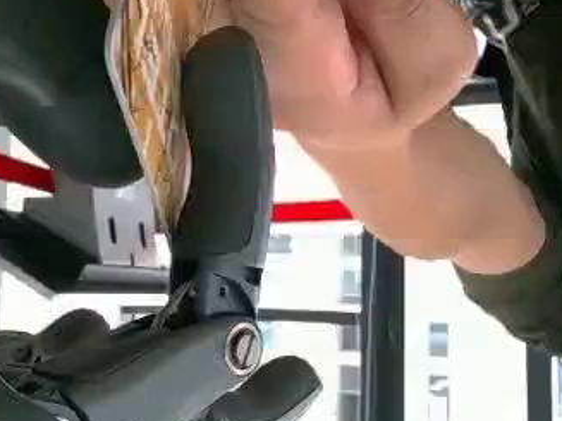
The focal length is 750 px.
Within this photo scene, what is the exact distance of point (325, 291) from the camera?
342.6cm

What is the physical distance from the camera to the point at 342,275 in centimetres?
340.6

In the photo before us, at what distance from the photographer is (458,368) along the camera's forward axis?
3.160 metres

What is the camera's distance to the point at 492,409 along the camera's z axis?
10.160 feet

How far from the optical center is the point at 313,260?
3459 mm

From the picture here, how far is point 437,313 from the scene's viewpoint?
3.218 metres

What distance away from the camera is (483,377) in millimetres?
3123

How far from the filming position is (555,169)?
781 millimetres
